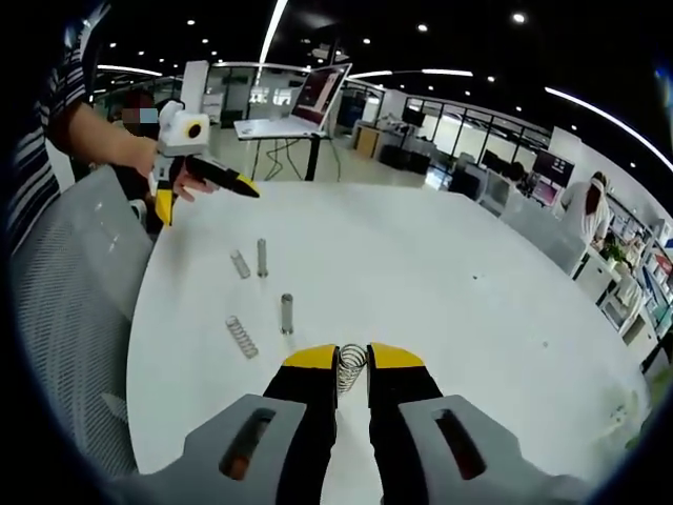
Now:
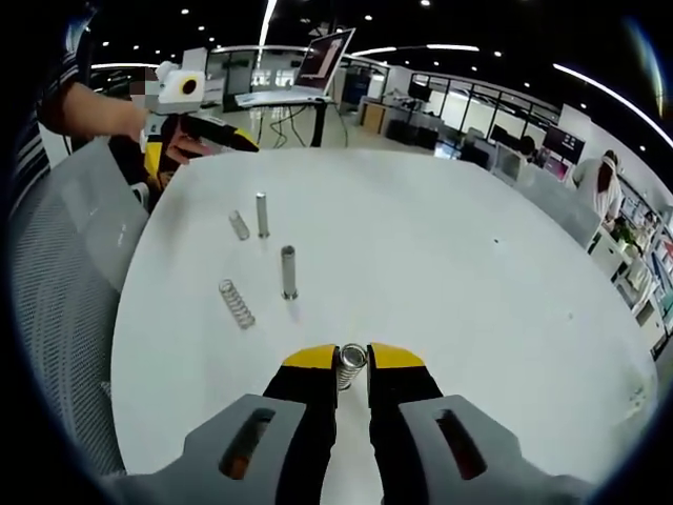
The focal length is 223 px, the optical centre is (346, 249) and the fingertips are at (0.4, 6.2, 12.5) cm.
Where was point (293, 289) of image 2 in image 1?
[290, 326]
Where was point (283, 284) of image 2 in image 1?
[281, 321]
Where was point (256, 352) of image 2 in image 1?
[259, 378]
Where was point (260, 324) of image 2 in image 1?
[262, 354]
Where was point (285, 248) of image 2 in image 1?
[285, 296]
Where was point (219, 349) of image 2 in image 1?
[227, 375]
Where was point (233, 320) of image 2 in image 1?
[239, 350]
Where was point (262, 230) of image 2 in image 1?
[261, 270]
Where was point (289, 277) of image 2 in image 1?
[287, 317]
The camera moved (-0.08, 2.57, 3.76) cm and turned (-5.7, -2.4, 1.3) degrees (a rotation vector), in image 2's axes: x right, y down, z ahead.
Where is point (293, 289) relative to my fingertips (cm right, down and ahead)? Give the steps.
Same point in image 1: (290, 326)
Lens distortion: too large to triangulate
Depth ≈ 20.2 cm
Right of the camera ≈ -4.9 cm
Down from the camera ≈ 3.8 cm
Offset = (right, down, depth) - fingertips = (-4.9, 3.8, 20.2) - (0.4, 6.2, 12.5) = (-5.3, -2.4, 7.7) cm
Between the fingers? no
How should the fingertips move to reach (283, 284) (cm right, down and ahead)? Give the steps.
Same point in image 1: (281, 321)
Lens distortion: too large to triangulate
Depth ≈ 20.0 cm
Right of the camera ≈ -5.8 cm
Down from the camera ≈ 3.3 cm
Offset = (right, down, depth) - fingertips = (-5.8, 3.3, 20.0) - (0.4, 6.2, 12.5) = (-6.2, -2.9, 7.5) cm
Between the fingers? no
